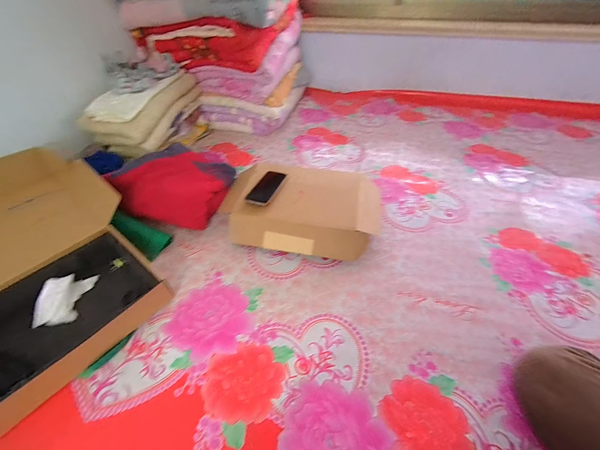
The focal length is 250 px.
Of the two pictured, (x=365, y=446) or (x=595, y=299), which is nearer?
(x=365, y=446)

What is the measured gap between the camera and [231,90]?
40.46 inches

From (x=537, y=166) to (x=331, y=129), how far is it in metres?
0.79

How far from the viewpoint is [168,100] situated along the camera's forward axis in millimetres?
910

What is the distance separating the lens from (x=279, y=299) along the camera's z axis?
619mm

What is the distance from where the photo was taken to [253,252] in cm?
69.9

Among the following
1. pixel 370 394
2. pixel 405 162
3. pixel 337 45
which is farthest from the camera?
pixel 337 45

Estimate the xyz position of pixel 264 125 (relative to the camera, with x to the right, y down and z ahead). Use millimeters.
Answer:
(-155, -430, 1092)

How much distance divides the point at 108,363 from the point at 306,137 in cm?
97.0

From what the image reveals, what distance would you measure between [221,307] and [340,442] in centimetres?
35.7

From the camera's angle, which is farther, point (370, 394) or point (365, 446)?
point (370, 394)

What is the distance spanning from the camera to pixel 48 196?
0.64 meters

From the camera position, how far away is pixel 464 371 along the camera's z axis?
1.656 feet

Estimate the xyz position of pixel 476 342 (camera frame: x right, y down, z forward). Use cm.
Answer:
(37.6, 25.1, 53.9)

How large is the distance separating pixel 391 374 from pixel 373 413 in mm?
80

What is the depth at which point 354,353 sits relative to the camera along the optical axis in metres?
0.54

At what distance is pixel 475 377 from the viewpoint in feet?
1.63

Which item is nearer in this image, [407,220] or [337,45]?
[407,220]

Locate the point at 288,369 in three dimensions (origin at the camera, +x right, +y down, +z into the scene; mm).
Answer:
(-22, 293, 512)

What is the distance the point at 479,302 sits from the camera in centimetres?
59.0

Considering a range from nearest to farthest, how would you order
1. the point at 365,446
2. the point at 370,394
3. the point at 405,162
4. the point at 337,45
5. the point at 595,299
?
the point at 365,446 < the point at 370,394 < the point at 595,299 < the point at 405,162 < the point at 337,45

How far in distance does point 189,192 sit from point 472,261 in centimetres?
80.9

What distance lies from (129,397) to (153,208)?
441 millimetres
